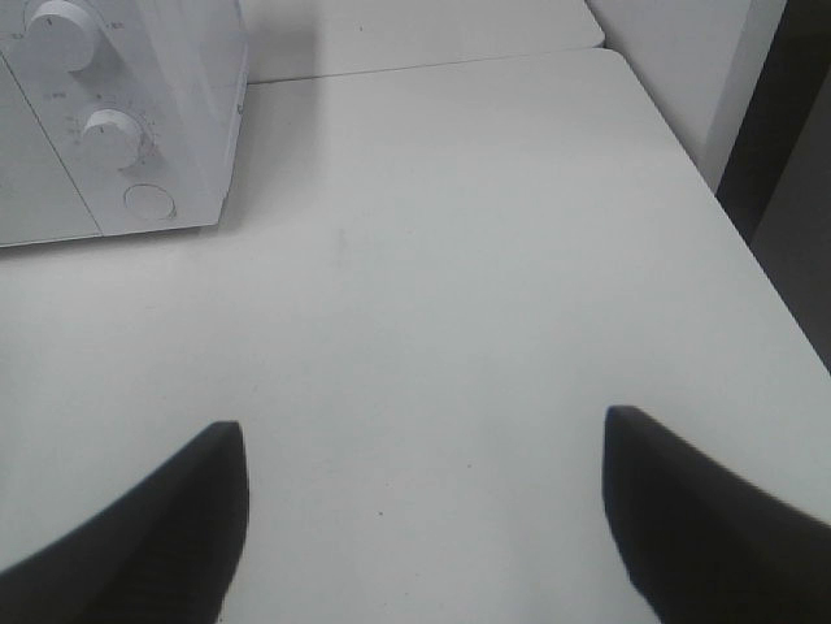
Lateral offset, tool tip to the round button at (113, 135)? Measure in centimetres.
left by 20.2 centimetres

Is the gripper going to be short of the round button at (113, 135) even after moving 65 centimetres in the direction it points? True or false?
false

